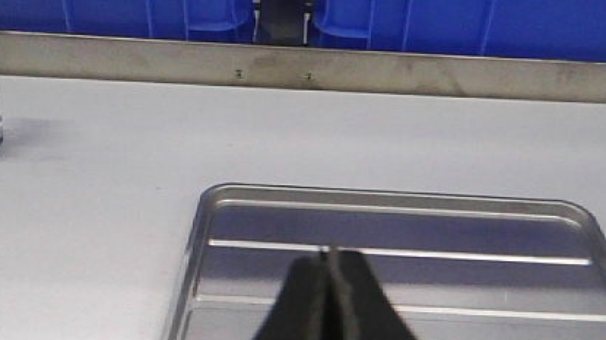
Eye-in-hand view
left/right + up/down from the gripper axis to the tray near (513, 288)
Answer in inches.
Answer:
right 4.0 in and down 6.0 in
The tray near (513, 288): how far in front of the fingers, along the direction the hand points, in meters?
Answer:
around 0.232 m
